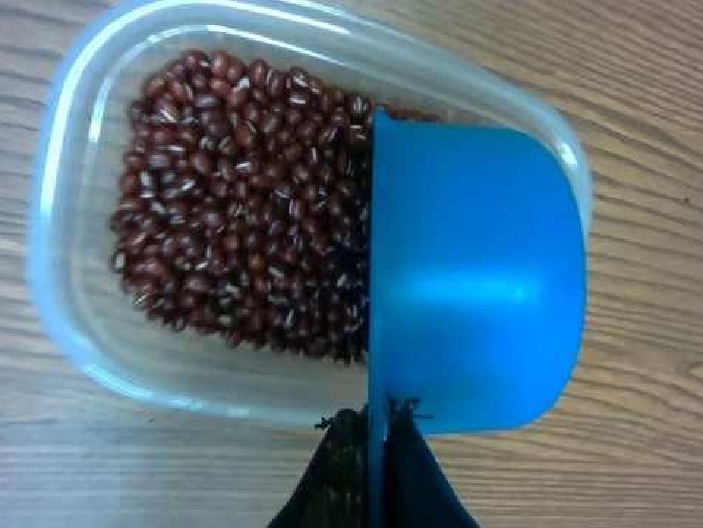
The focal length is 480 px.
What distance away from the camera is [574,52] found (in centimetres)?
21.4

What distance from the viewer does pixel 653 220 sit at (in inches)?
9.70

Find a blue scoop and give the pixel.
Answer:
[478,279]

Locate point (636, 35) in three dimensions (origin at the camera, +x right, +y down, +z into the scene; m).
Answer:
(0.138, -0.111, 0.218)

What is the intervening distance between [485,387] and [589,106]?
17.3 cm

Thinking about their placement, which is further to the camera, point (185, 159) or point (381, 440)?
point (185, 159)

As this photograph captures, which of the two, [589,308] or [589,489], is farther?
[589,489]

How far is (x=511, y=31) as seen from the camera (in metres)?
0.206

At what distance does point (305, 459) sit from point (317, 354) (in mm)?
96

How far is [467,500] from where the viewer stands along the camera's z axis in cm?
26.6

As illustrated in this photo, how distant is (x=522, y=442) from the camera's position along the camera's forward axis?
0.264 meters

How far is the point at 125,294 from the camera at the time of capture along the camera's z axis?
0.514 ft

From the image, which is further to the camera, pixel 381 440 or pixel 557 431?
pixel 557 431

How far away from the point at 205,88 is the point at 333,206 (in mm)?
52

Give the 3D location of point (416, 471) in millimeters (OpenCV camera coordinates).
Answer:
(9, 30, 67)

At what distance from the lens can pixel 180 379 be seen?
0.479ft

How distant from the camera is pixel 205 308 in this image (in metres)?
0.160

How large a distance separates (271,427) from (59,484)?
0.304 ft
